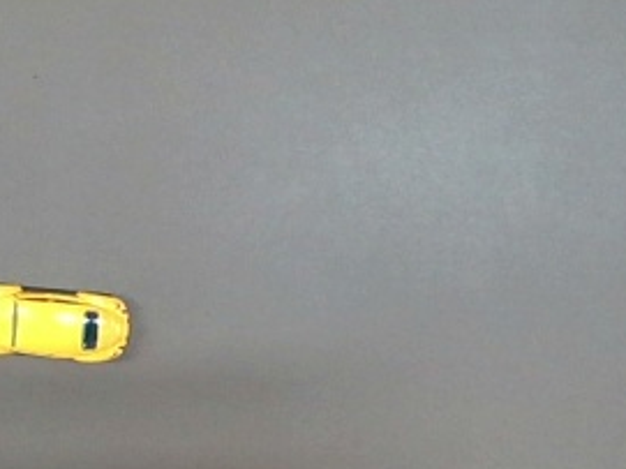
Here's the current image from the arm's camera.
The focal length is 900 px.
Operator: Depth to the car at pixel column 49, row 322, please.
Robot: ~56.9 centimeters
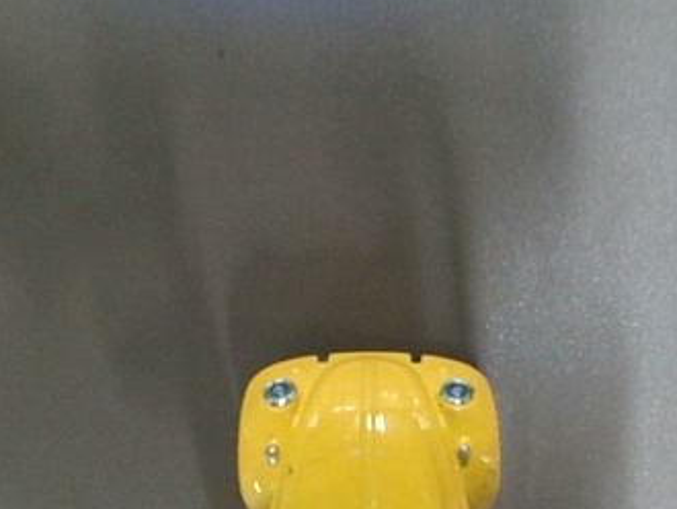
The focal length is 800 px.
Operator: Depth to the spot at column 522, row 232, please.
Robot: ~14.4 centimeters
